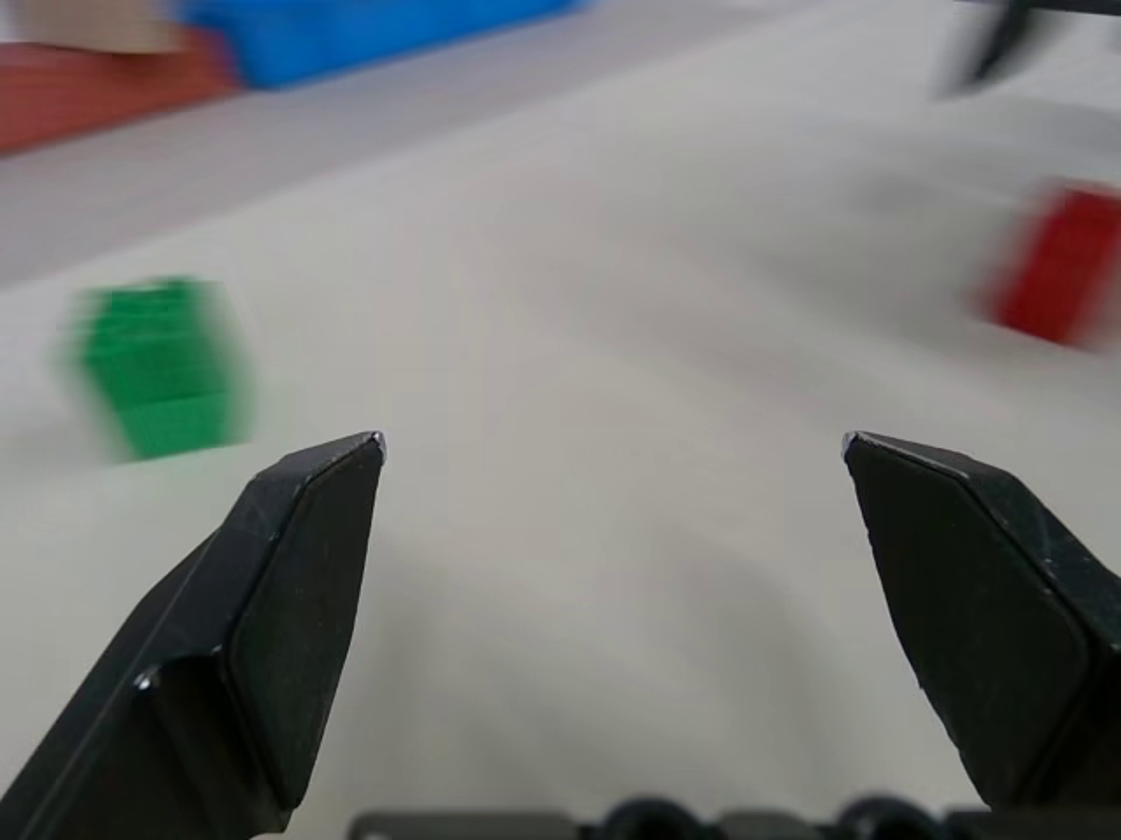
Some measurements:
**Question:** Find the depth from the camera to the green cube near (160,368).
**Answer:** That's 17.8 cm.

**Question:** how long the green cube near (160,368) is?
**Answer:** Around 4.8 cm long.

